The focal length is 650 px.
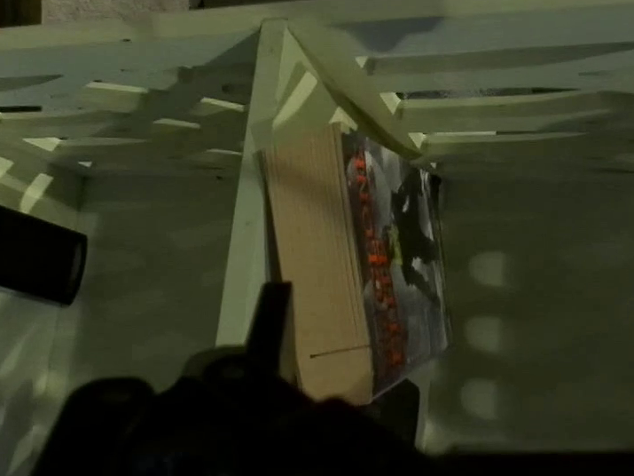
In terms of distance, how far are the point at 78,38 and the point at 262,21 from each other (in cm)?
9.6

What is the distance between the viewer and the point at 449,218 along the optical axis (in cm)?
45.4

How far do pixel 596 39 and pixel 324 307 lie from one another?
0.468ft

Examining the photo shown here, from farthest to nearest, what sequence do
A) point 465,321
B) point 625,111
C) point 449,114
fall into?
1. point 465,321
2. point 449,114
3. point 625,111

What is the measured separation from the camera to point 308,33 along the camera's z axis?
0.27 meters

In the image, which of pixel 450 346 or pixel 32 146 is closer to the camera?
pixel 450 346

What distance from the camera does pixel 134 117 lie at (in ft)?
1.35

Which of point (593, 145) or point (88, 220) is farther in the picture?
point (88, 220)

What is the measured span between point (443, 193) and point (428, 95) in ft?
0.40

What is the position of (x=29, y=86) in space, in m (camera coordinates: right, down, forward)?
(-0.163, -0.086, 0.378)

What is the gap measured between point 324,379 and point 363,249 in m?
0.05

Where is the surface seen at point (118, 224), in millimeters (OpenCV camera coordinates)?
(-170, -12, 569)

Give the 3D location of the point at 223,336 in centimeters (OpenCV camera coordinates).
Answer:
(-3.6, 3.8, 25.5)

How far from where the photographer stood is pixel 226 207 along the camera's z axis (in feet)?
1.74

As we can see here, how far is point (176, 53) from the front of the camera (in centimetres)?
30.7

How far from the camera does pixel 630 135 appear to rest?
333mm

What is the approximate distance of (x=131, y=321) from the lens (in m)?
0.55

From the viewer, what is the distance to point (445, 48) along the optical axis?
0.850ft

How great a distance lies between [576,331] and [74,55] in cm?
33.2

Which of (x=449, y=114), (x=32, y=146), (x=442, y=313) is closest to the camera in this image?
(x=449, y=114)

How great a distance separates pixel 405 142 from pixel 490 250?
0.11 meters

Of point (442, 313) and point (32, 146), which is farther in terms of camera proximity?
point (32, 146)

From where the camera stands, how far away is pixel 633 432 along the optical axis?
386mm
